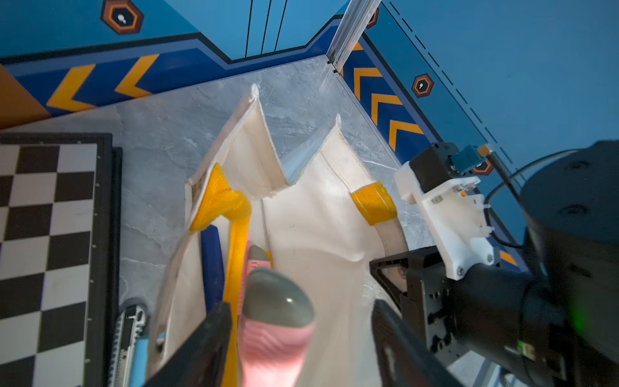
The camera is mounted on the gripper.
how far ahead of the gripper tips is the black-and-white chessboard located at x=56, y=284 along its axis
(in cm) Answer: 9.8 centimeters
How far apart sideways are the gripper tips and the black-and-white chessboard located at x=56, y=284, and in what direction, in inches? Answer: 10.2 inches left
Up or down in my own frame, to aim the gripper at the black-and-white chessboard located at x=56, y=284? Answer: down
